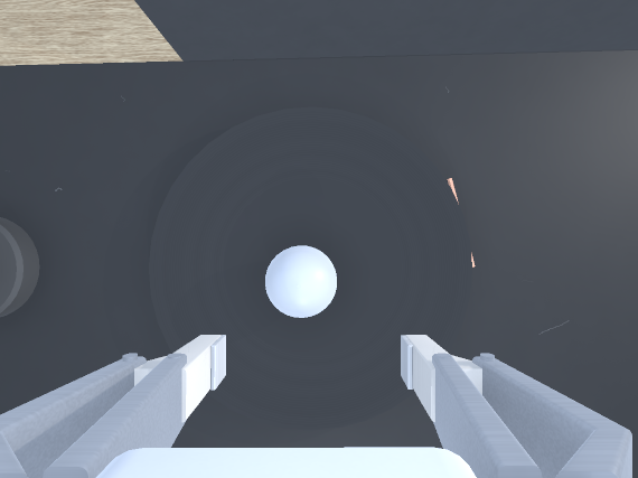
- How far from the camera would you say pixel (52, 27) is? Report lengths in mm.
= 1252
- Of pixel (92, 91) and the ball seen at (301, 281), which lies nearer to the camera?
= ball seen at (301, 281)
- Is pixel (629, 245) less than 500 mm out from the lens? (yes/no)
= Yes
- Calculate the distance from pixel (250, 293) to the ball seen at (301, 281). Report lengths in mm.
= 76
